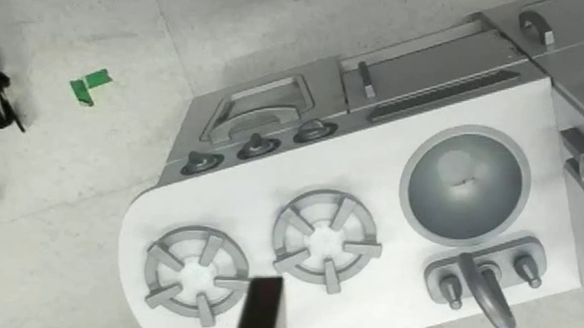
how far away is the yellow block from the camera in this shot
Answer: no yellow block visible
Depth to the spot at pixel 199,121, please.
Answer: 1.18 m
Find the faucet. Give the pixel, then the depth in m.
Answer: 488,293, 0.84 m
